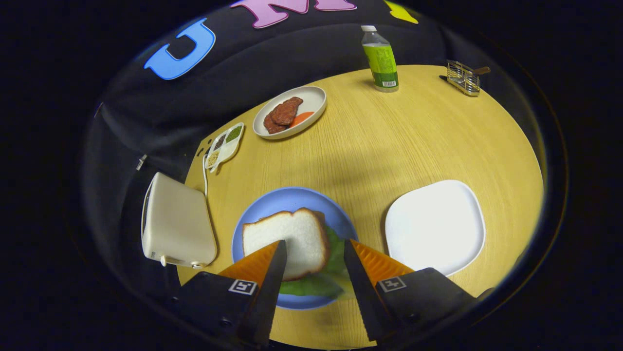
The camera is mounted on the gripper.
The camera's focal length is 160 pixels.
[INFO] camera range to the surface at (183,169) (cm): 74.1
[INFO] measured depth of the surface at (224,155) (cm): 39.3
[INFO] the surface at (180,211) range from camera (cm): 21.9
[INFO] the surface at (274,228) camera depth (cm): 20.5
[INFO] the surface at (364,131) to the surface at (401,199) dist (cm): 15.5
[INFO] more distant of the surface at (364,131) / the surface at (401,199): surface at (364,131)
